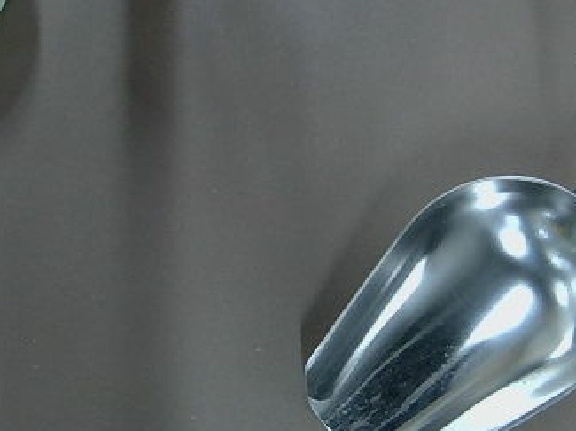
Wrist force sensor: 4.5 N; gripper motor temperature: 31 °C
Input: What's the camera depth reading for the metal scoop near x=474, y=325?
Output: 369 mm
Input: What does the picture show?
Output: A shiny metal scoop lies at the lower right of a plain grey-brown surface, with a bit of another object at the top left corner.
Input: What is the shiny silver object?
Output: A metal scoop
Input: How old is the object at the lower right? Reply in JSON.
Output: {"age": null, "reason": "can't tell from a photo"}
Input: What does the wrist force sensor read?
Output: The wrist force sensor reads 4.5 N.
